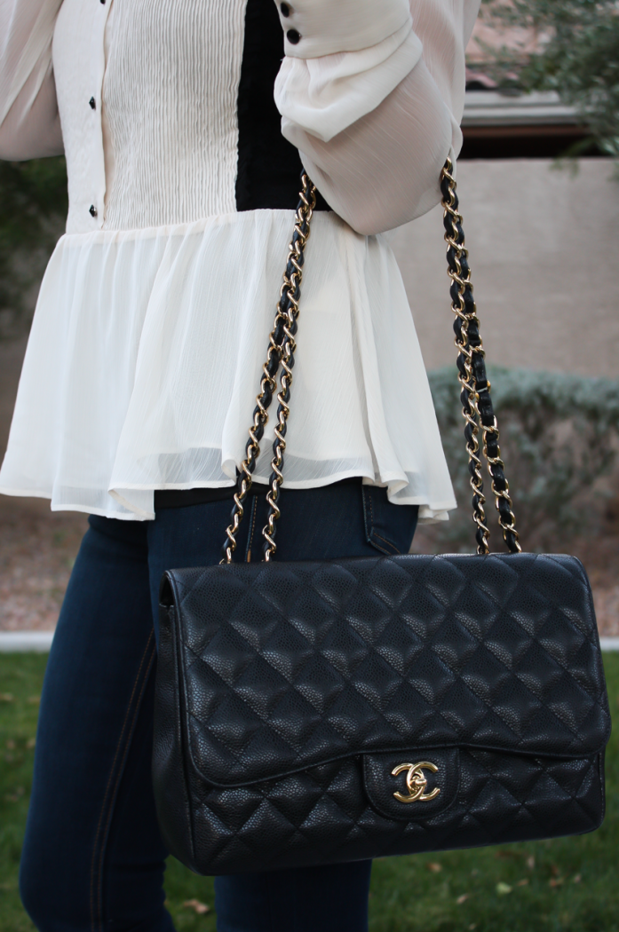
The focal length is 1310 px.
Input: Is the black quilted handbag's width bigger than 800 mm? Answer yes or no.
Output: No.
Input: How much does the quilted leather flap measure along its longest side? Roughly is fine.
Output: About 296 mm.
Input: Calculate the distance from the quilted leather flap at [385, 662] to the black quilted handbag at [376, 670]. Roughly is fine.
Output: About 9 mm.
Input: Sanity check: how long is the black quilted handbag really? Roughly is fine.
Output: About 498 mm.
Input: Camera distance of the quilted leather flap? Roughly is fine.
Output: About 927 mm.
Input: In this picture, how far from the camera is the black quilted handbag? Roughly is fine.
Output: About 923 mm.
